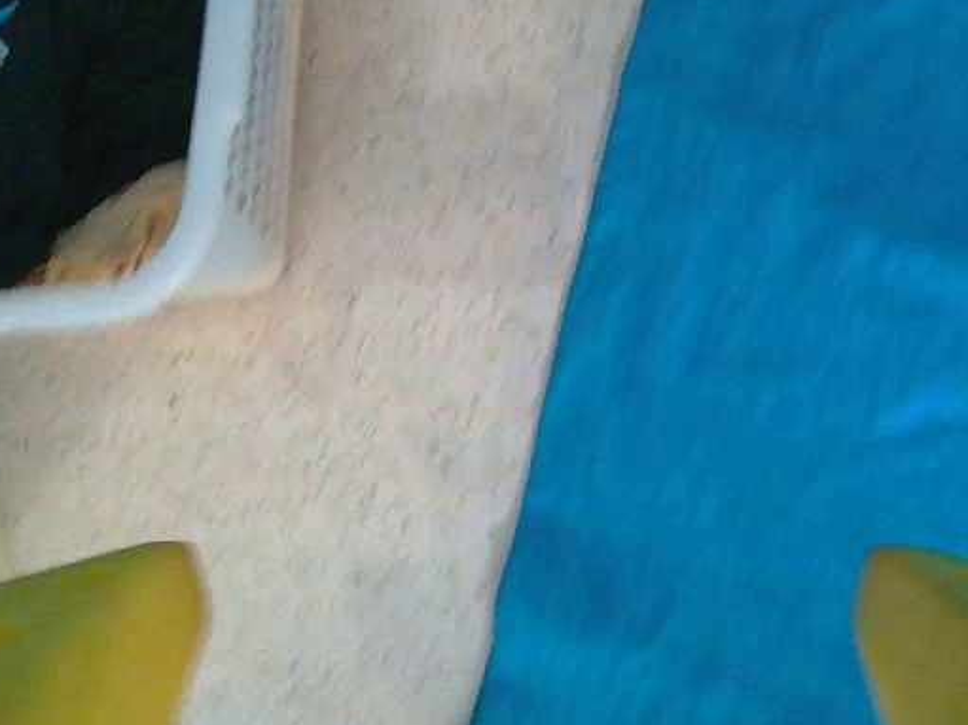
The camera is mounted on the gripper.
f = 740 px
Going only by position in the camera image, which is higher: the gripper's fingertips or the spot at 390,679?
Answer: the gripper's fingertips
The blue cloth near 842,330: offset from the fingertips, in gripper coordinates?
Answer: 11.2 cm to the right, 5.1 cm down, 16.6 cm forward
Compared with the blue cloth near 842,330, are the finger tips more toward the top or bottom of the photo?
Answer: bottom
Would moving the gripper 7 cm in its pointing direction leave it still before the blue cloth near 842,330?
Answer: yes
